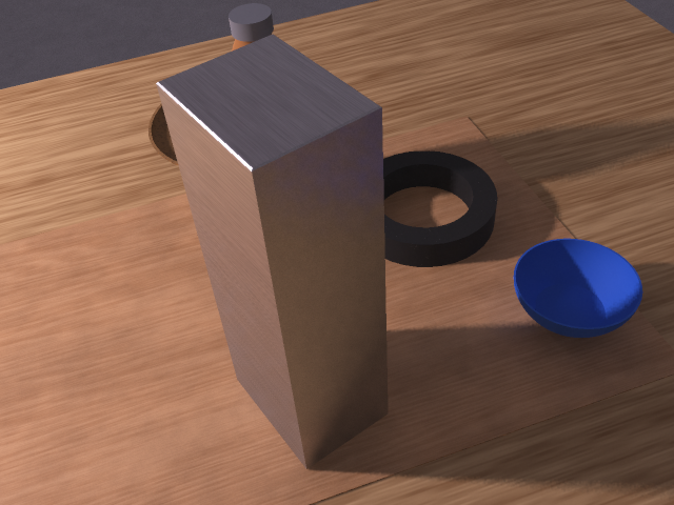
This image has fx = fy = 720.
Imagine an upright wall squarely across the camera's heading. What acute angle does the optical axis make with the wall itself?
45°
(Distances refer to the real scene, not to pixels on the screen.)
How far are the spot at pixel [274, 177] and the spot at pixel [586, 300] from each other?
12.2 in
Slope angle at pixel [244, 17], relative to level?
0°
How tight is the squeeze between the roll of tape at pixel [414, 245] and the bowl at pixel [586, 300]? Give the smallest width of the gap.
1.7 in
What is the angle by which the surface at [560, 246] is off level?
76°
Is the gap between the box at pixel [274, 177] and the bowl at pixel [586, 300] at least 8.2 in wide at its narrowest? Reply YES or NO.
NO
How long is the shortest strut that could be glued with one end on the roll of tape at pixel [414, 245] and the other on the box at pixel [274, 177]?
3.5 in
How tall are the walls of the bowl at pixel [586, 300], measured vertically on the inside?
1.1 in
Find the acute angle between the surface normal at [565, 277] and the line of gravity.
45°
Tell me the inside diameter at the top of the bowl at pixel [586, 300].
3.1 in
